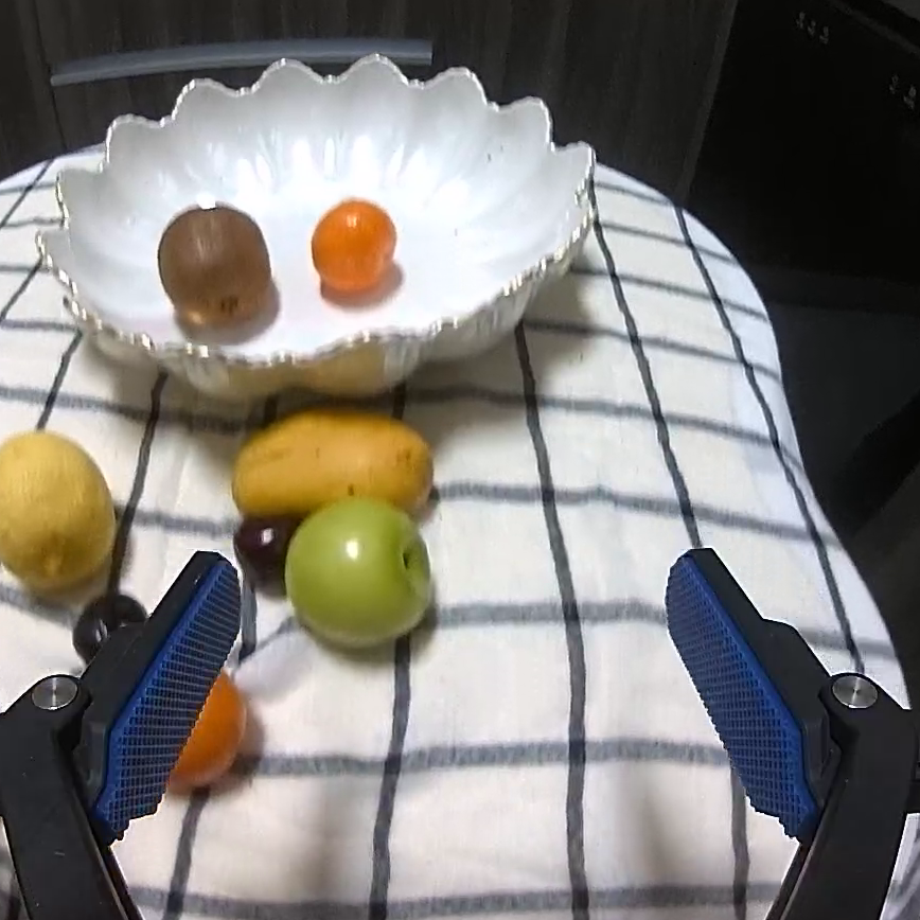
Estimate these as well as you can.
closer one? the brown kiwi at pixel x=215, y=263 / the mango at pixel x=334, y=462
A. the brown kiwi B. the mango
B. the mango
Tell me the distance from the camera to the lemon at pixel x=48, y=523.
A. 5 centimeters B. 10 centimeters C. 37 centimeters D. 19 centimeters
D. 19 centimeters
Is the small orange at pixel x=353, y=245 nearer the camera than the white scalloped bowl at pixel x=496, y=160, or is it the reverse?
A. the white scalloped bowl B. the small orange
B. the small orange
Does the small orange at pixel x=353, y=245 measure less than 2.3 centimeters from side to side?
A. No B. Yes
A. No
What distance separates the green apple at pixel x=358, y=570 from the camera?
A. 41 centimeters B. 19 centimeters
B. 19 centimeters
